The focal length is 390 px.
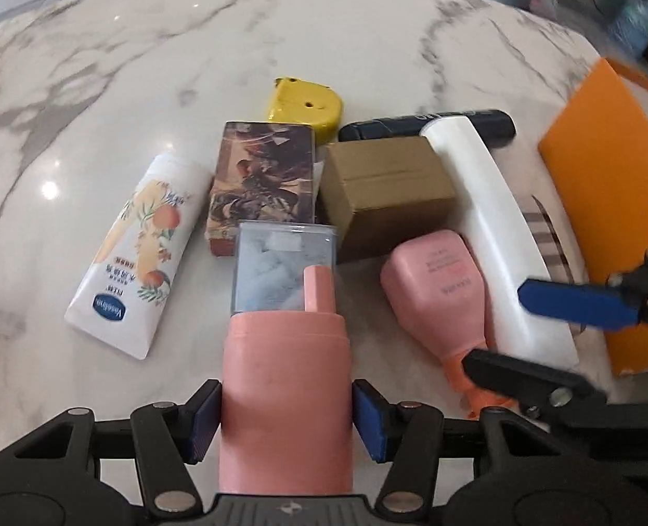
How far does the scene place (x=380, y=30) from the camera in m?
0.338

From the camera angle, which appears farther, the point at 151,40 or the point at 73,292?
the point at 151,40

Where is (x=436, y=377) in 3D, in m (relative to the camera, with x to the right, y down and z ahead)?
(0.063, 0.062, 0.203)

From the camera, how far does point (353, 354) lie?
7.93 inches

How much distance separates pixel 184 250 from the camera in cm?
21.0

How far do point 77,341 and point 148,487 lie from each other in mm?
163

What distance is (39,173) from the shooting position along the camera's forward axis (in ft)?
0.726

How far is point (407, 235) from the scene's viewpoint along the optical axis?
0.673 ft

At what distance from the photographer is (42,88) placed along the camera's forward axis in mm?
259

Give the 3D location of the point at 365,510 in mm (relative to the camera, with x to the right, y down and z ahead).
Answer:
(8, 40, 53)

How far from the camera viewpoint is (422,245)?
0.614 feet

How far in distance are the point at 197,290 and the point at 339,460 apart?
0.123 meters

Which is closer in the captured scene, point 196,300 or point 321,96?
point 196,300

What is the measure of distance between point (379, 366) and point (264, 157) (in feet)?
0.436

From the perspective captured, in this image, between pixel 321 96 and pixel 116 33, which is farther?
pixel 116 33

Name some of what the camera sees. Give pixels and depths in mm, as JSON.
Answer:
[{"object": "salmon-pink pump bottle", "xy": [286, 396], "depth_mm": 120}, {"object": "yellow tape measure", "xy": [305, 105], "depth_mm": 246}, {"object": "Vaseline tube", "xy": [133, 256], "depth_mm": 186}, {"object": "patterned box", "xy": [266, 183], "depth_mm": 209}]

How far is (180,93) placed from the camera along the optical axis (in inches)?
10.42

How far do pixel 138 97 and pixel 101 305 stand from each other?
0.572ft
